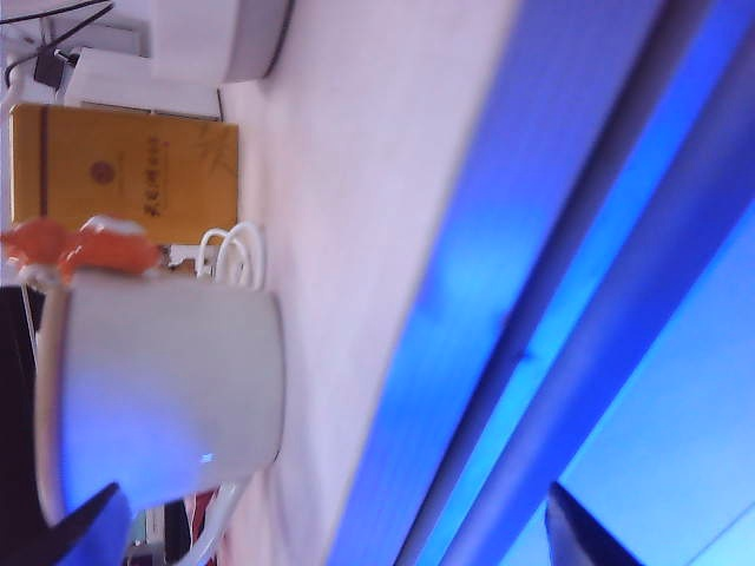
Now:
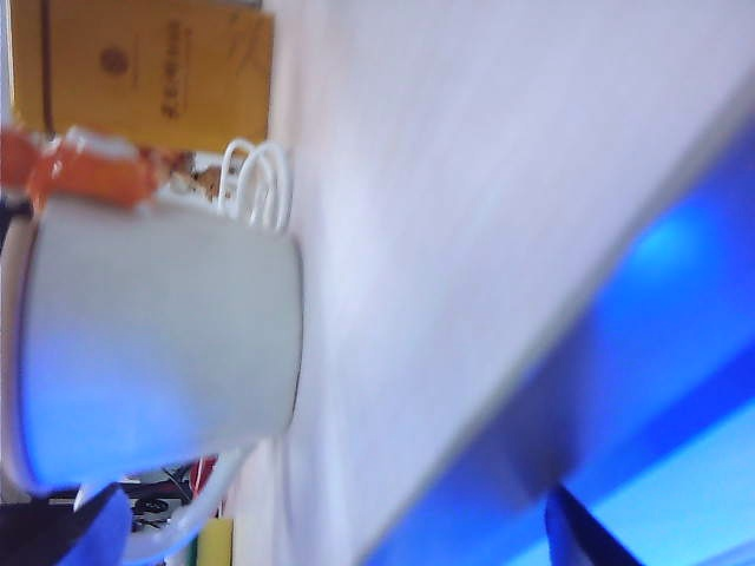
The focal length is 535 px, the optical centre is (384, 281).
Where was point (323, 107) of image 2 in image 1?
[289, 187]
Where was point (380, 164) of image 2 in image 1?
[335, 213]
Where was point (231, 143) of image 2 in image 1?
[206, 233]
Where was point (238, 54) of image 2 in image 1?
[210, 159]
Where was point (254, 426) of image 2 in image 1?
[249, 452]
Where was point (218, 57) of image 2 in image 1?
[192, 162]
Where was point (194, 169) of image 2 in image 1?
[170, 263]
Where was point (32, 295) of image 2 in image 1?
[69, 345]
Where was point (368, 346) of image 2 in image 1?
[338, 339]
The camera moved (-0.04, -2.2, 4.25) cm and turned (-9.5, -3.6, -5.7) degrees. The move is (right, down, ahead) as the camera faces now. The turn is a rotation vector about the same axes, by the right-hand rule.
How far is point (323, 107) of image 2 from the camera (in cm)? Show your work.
Same point in image 1: (289, 187)
Lens distortion: small
Without the rotation = (289, 187) rotated by (9.5, 3.6, 5.7) degrees = (334, 85)
Parallax in y = 85 − 107 = -22 px
Pixels from centre = 85 − 281 = -196 px
Depth = (focal length × move down − pixels from centre × move ahead) ÷ parallax = (535 × (-2.2) − (-196) × 4.25) ÷ (-22) = (-1177 − (-833)) ÷ (-22) = -344 ÷ (-22) = 15.6 cm
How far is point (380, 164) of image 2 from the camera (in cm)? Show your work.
Same point in image 1: (335, 213)
Lens distortion: small
Without the rotation = (335, 213) rotated by (9.5, 3.6, 5.7) degrees = (379, 118)
Parallax in y = 118 − 164 = -46 px
Pixels from centre = 118 − 281 = -163 px
Depth = (focal length × move down − pixels from centre × move ahead) ÷ parallax = (535 × (-2.2) − (-163) × 4.25) ÷ (-46) = (-1177 − (-692.75)) ÷ (-46) = -484.25 ÷ (-46) = 10.5 cm
